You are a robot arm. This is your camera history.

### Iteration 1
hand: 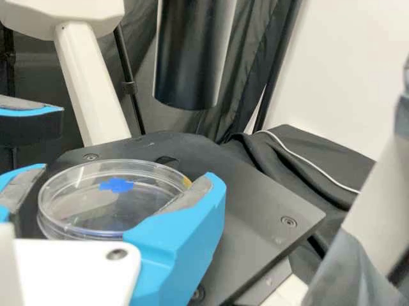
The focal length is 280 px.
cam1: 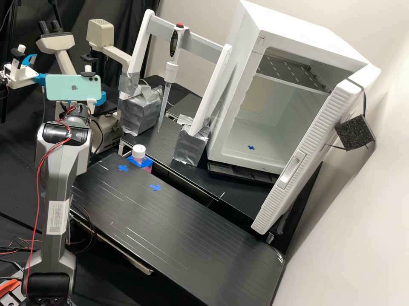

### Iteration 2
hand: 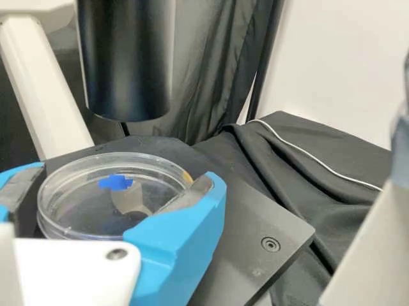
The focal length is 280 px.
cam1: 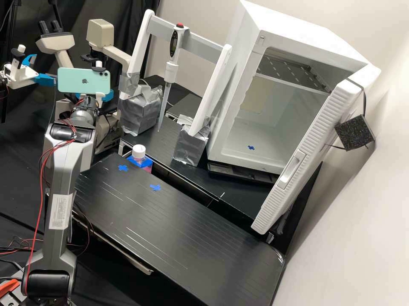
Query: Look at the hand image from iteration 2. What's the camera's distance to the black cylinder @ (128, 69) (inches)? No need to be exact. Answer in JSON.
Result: {"value_in": 5}
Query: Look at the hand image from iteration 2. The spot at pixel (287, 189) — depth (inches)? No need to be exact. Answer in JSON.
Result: {"value_in": 20}
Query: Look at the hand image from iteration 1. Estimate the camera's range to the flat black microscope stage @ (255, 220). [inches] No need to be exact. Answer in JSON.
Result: {"value_in": 8}
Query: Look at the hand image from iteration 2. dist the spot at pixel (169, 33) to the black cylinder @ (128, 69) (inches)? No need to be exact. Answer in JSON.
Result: {"value_in": 1}
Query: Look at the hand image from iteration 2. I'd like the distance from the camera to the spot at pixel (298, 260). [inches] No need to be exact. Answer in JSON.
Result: {"value_in": 15}
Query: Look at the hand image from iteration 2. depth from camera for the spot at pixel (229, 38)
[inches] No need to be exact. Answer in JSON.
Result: {"value_in": 35}
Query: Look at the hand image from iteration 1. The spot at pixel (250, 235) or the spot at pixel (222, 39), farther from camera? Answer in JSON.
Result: {"value": "spot at pixel (250, 235)"}
